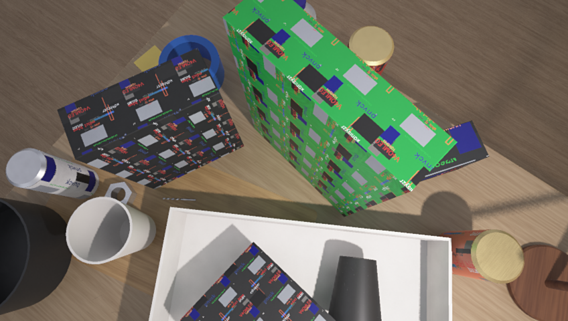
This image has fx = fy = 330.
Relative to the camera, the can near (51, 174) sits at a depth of 17.5 inches.
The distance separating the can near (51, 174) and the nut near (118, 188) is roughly 4.3 inches.
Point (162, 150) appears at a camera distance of 16.9 inches.
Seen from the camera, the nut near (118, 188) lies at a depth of 21.4 inches.
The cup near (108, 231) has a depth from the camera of 20.0 inches.
